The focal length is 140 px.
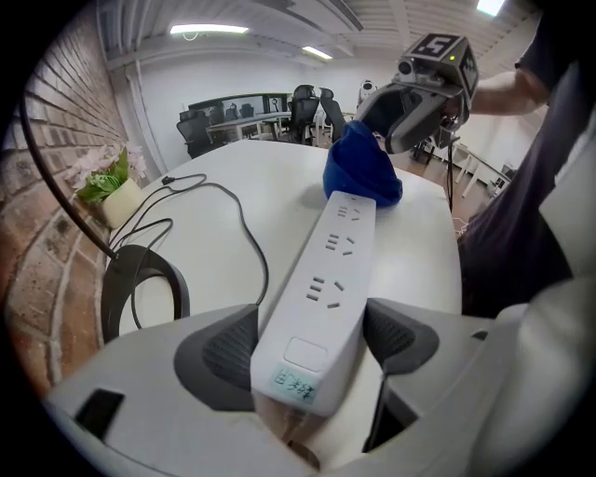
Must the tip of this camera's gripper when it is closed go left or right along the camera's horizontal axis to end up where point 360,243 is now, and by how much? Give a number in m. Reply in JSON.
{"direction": "right", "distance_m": 0.034}

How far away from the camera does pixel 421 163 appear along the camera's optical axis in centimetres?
288.6

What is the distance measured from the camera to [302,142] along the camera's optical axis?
1647 millimetres

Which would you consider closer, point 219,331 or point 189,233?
point 219,331

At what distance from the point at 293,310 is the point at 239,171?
324 millimetres

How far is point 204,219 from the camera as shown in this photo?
18.4 centimetres

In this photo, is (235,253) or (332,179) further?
(332,179)

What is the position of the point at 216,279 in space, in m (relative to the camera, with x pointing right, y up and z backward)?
(-0.094, -0.047, -0.124)

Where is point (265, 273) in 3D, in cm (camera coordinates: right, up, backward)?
(-4.1, -3.9, -12.8)

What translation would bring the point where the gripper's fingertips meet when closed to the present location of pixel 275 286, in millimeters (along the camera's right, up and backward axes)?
(-39, 4, -13)

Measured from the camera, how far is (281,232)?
0.167 metres

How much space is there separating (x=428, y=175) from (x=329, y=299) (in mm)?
3637

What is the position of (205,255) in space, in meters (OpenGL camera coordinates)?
(-0.122, -0.026, -0.142)

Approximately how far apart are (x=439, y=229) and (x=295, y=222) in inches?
8.52

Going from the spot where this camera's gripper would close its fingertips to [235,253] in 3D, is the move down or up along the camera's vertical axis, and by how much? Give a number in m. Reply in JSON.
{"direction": "up", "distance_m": 0.030}

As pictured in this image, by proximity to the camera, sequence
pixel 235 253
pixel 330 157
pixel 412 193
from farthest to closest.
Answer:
pixel 412 193 > pixel 330 157 > pixel 235 253

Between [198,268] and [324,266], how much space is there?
0.138 m

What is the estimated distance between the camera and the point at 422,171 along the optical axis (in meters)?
2.436

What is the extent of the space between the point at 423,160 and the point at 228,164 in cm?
465.3

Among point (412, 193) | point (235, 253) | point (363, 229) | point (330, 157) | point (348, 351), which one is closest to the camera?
point (348, 351)

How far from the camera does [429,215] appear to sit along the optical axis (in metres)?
0.192

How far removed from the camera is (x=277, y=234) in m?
0.165

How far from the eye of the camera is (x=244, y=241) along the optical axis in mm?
157

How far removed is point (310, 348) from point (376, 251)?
0.120m

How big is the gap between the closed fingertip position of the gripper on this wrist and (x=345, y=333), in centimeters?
4.0

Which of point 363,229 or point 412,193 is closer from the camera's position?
point 363,229

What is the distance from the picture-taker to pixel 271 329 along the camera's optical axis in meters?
0.077
